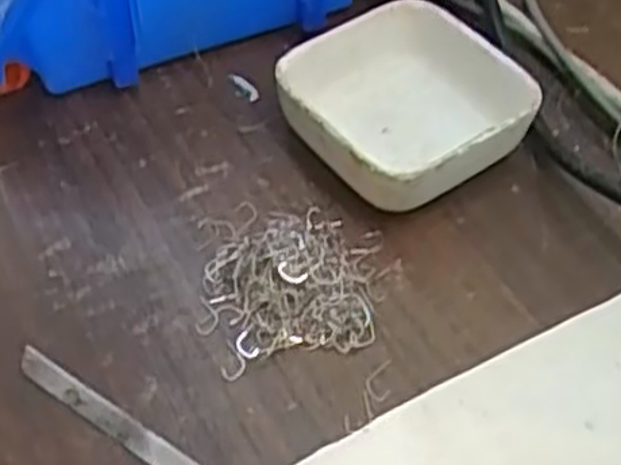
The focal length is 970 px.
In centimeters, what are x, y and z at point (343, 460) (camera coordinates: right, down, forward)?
(1.0, 7.0, 30.5)

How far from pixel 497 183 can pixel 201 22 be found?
0.468ft

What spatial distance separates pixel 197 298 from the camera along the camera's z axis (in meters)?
0.349

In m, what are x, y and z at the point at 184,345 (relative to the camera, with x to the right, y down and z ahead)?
(-0.044, 0.039, 0.338)

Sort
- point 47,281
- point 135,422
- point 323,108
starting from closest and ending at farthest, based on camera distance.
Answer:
1. point 135,422
2. point 47,281
3. point 323,108

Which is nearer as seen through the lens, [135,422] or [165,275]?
[135,422]

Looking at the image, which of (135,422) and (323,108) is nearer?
(135,422)

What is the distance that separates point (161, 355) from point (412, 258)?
3.93 inches

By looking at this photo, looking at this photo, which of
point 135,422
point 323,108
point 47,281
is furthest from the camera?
point 323,108

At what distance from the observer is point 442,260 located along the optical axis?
36.4 centimetres

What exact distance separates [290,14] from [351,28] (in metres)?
0.039

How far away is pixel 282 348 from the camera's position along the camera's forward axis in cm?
33.7

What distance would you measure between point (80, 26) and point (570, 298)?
0.716 feet

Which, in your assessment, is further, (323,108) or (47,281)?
(323,108)

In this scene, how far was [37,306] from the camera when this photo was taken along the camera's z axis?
0.345m

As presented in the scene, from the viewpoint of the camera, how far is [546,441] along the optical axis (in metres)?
0.314

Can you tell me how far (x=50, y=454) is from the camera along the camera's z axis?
309 mm

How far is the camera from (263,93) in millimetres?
422

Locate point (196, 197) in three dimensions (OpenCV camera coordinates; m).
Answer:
(-0.045, -0.014, 0.382)

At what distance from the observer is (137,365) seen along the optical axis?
32.8cm

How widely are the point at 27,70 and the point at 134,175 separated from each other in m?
0.065

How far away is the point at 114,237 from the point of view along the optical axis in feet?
1.195
